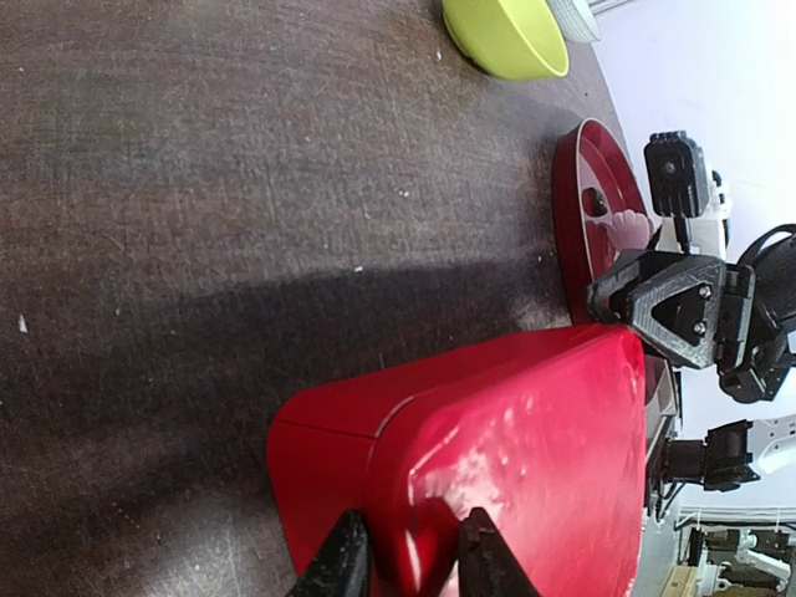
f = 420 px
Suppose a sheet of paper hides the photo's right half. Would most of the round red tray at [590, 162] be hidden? Yes.
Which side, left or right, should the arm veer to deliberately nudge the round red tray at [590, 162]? Right.
